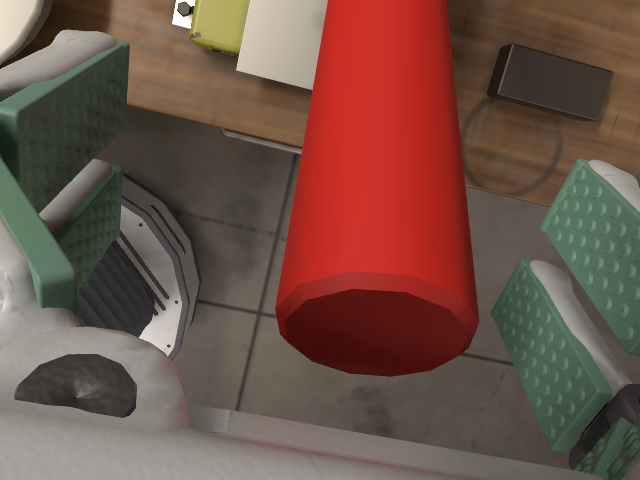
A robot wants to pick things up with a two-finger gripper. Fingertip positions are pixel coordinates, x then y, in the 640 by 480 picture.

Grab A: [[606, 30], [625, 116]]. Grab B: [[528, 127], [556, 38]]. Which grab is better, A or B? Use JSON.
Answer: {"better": "B", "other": "misses"}

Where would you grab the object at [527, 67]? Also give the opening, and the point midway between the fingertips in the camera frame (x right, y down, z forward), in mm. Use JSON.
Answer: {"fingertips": [[533, 120], [556, 48]], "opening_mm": 72, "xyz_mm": [229, -158, 534]}

